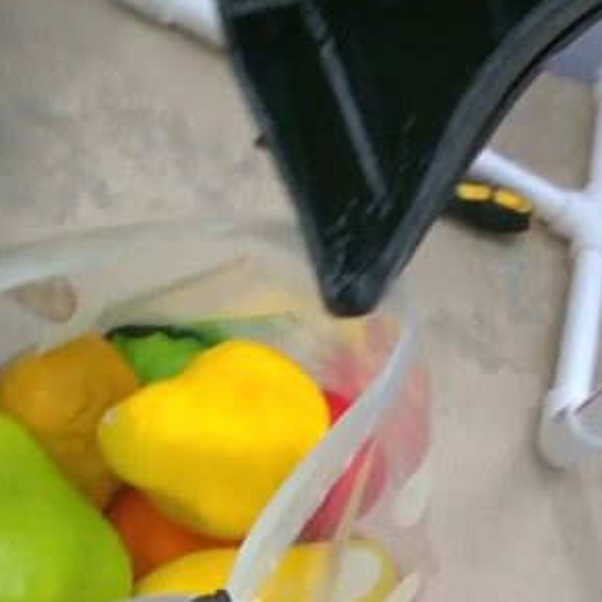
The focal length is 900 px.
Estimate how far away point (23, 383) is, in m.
0.320
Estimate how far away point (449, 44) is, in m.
0.188
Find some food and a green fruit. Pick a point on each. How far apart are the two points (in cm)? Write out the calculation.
Food: pixel (212, 433), depth ≈ 31.2 cm
Green fruit: pixel (11, 561), depth ≈ 26.7 cm
Difference across the image ≈ 6.2 cm
Depth difference = 31.2 - 26.7 = 4.5 cm
Total distance = √(difference across the image² + depth difference²) = √(6.2² + 4.5²) = 7.7 cm
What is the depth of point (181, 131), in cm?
57.0
